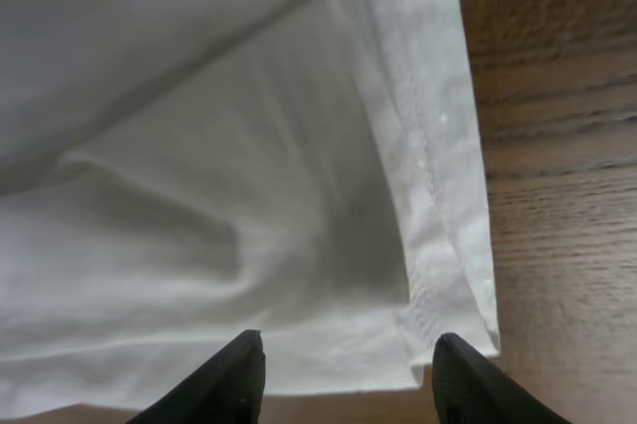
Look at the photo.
the hem at (428, 177) lateral position vs fingertips	Right 2.1 centimetres.
tool tip to the hem at (428, 177) along axis	2.1 centimetres.
up/down move to align with the hem at (428, 177) (tool frame)	Up 3.8 centimetres.
